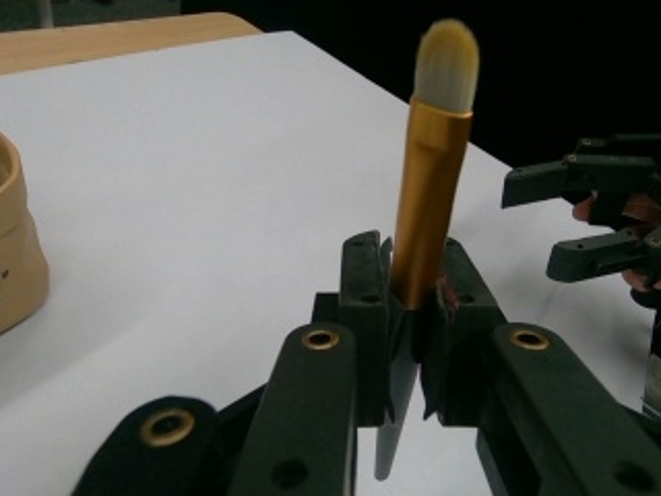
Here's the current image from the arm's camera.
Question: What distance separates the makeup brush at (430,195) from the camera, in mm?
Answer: Its depth is about 76 mm.

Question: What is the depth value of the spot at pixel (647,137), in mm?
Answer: I'd estimate 260 mm.

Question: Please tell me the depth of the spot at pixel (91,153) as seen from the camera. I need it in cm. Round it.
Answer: Approximately 31 cm.

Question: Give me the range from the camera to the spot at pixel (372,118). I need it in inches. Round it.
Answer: It's 18 in away.

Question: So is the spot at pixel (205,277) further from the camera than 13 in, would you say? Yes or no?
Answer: No.

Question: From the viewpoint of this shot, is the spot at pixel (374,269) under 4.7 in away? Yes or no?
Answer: Yes.

